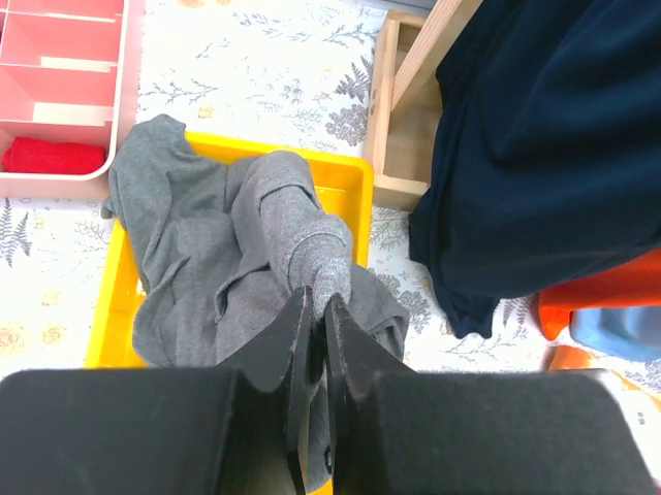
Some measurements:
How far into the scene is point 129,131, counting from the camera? 388 mm.
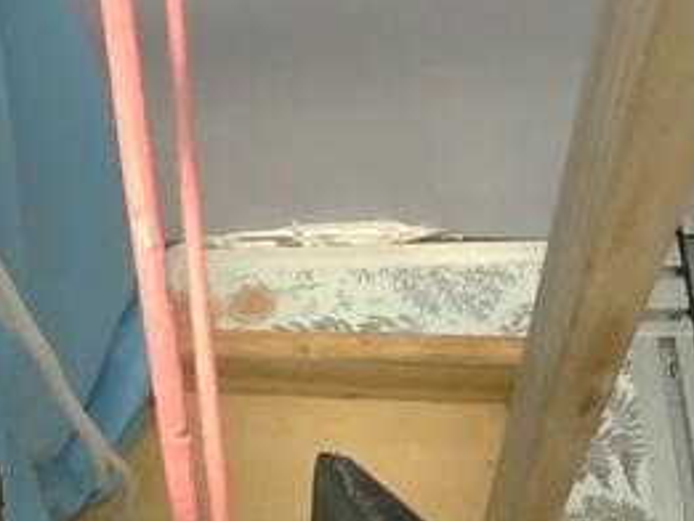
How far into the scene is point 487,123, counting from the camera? 612 mm.
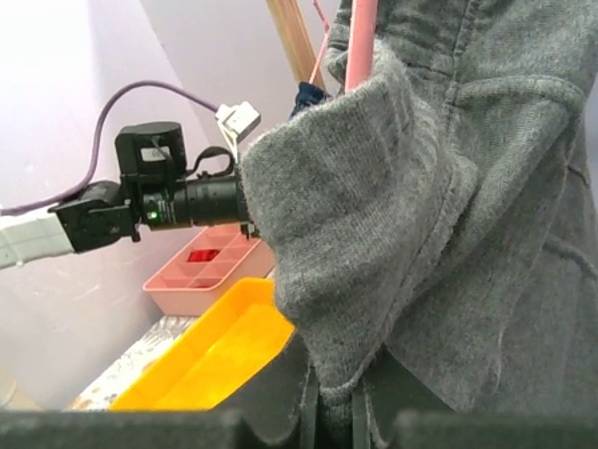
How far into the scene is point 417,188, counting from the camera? 120 mm.
